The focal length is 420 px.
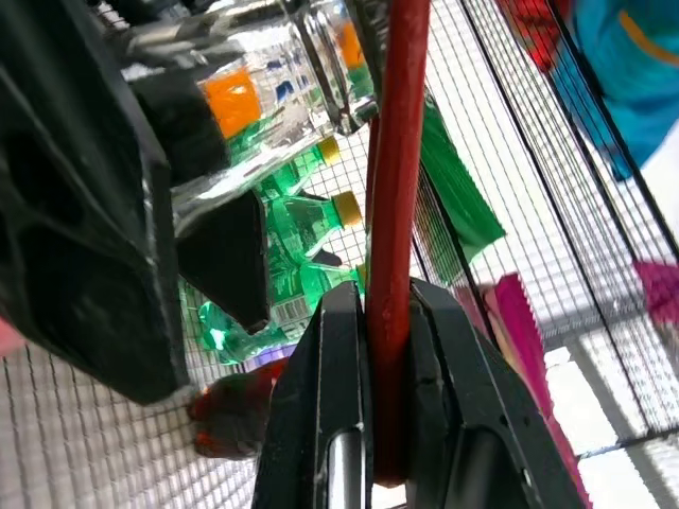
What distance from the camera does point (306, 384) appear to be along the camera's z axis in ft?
0.216

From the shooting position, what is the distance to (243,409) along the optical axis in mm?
283

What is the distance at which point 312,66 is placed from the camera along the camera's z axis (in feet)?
0.277

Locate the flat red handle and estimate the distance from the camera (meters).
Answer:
(395, 212), 0.068 meters

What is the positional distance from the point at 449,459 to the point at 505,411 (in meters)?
0.011

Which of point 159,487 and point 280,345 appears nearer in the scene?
point 159,487

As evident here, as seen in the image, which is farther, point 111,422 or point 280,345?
point 280,345

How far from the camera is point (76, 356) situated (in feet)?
0.203

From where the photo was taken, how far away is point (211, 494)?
0.943 ft

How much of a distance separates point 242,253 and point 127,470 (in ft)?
0.540

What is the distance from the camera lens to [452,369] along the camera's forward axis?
0.065m

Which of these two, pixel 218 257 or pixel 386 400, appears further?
pixel 218 257

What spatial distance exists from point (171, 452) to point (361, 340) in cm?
24.2

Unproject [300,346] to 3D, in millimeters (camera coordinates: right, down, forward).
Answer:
(-6, 16, 73)

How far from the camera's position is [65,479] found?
180 millimetres

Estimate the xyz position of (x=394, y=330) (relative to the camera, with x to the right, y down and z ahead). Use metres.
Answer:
(0.010, 0.013, 0.070)

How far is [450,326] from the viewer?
7.3 centimetres
